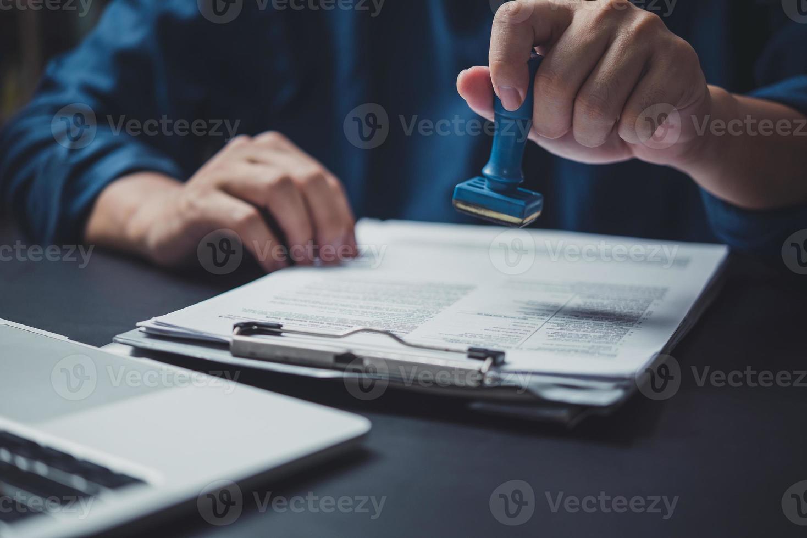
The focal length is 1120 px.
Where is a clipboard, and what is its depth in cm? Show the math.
Position in the image: (400, 370)
Endpoints: (118, 337), (626, 398)
Span in pixels = √((626 − 118)² + (398 − 337)²) = 512 px
Physical span ≈ 19.9 cm
Depth = focal length × physical span ÷ span in pixels = 1120 × 19.9 ÷ 512 = 43.5 cm
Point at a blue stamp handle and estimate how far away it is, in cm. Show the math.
Position in the image: (510, 139)
Endpoints: (498, 191), (534, 53)
Span in pixels = √((534 − 498)² + (191 − 53)²) = 143 px
Physical span ≈ 6.8 cm
Depth = focal length × physical span ÷ span in pixels = 1120 × 6.8 ÷ 143 = 53.3 cm
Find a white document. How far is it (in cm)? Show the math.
Position in the image: (484, 297)
Endpoints: (141, 325), (709, 281)
Span in pixels = √((709 − 141)² + (325 − 281)²) = 570 px
Physical span ≈ 27.6 cm
Depth = focal length × physical span ÷ span in pixels = 1120 × 27.6 ÷ 570 = 54.2 cm
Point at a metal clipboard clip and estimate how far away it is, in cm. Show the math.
Position in the image: (348, 358)
Endpoints: (230, 341), (503, 362)
Span in pixels = √((503 − 230)² + (362 − 341)²) = 274 px
Physical span ≈ 11.0 cm
Depth = focal length × physical span ÷ span in pixels = 1120 × 11.0 ÷ 274 = 45.0 cm
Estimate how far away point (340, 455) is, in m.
0.40
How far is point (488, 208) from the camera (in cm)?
53.2
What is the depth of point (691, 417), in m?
0.43
